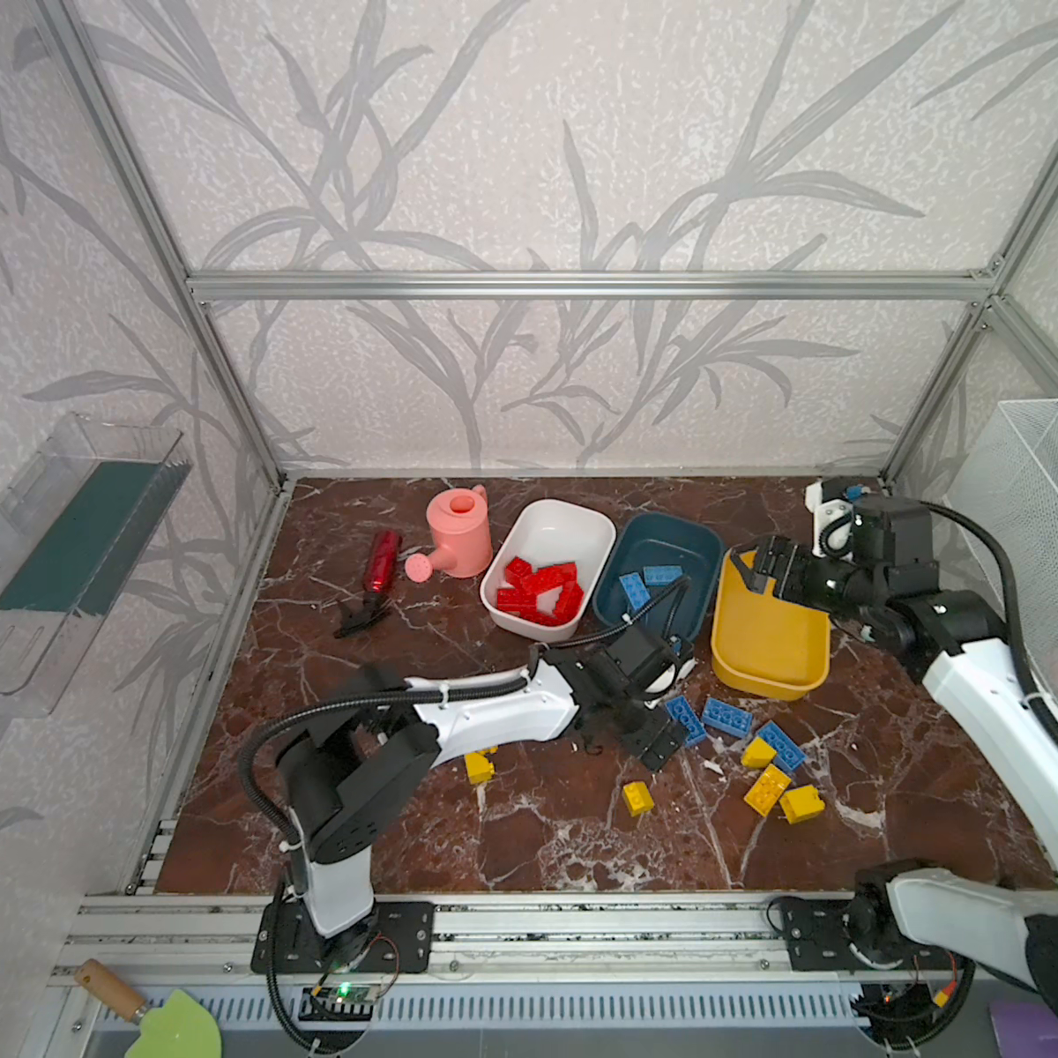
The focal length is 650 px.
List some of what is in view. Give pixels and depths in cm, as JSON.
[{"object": "red square lego", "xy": [517, 571], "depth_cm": 103.9}, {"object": "yellow lego right small", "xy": [758, 753], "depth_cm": 86.9}, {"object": "pink watering can", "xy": [460, 520], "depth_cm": 101.3}, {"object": "yellow lego", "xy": [804, 802], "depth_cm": 83.0}, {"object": "yellow lego", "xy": [638, 800], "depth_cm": 82.9}, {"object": "red handled tool", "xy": [383, 551], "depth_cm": 106.1}]
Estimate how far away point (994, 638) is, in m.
0.52
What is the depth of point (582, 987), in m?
0.74
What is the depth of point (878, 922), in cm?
66.1
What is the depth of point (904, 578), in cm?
58.7
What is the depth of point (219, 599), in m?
1.10
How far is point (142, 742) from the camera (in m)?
0.89
